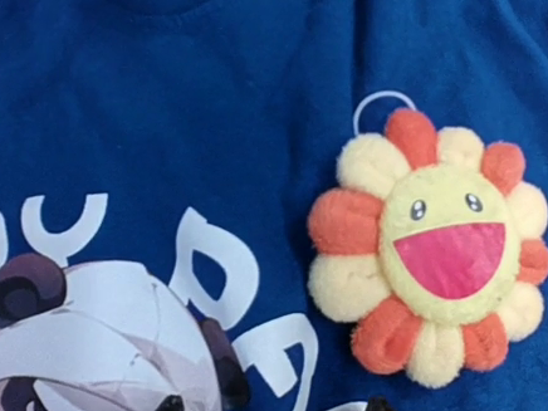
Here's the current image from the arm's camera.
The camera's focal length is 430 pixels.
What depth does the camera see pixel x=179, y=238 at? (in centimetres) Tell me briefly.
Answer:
The range from the camera to pixel x=179, y=238 is 11.4 centimetres.
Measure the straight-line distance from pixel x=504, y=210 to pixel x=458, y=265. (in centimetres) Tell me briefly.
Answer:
Measured in 3D, the distance from pixel x=504, y=210 to pixel x=458, y=265 is 2.1 centimetres.
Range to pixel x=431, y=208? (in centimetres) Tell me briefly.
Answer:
The distance between the lens and pixel x=431, y=208 is 9.7 centimetres.
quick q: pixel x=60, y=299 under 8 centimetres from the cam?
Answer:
Nope
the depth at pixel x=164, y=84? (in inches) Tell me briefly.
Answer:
From the viewpoint of this photo, pixel x=164, y=84 is 5.1 inches away.
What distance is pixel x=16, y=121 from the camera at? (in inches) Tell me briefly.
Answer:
In this image, the depth of pixel x=16, y=121 is roughly 5.0 inches.
